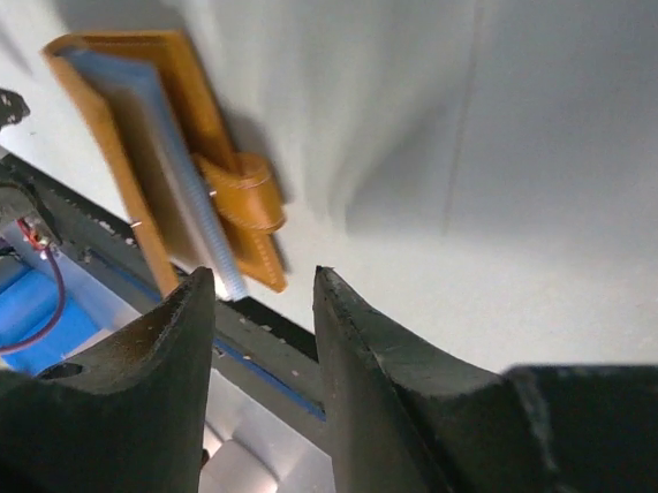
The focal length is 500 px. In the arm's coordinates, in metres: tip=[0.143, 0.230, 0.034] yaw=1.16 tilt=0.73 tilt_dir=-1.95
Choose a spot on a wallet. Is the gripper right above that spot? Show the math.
Wallet: at (198, 188)
Going straight down, the gripper lands at: (312, 228)
Error right in the picture ≈ -0.033 m
Error up in the picture ≈ 0.010 m
Picture right, in the arm's axes = (cos(yaw), sin(yaw)) = (cos(1.16), sin(1.16)) = (0.399, 0.917)
Picture up, in the arm's axes = (-sin(yaw), cos(yaw)) = (-0.917, 0.399)
Move = error right · picture right + error up · picture up = -0.033 · (0.399, 0.917) + 0.010 · (-0.917, 0.399) = (-0.022, -0.026) m
New position = tip + move = (0.143, 0.230) + (-0.022, -0.026) = (0.121, 0.204) m
Length of the move = √((-0.022)² + (-0.026)²) = 0.034 m
Lined up (within 0.02 m)? 0.034 ≥ 0.02, so no
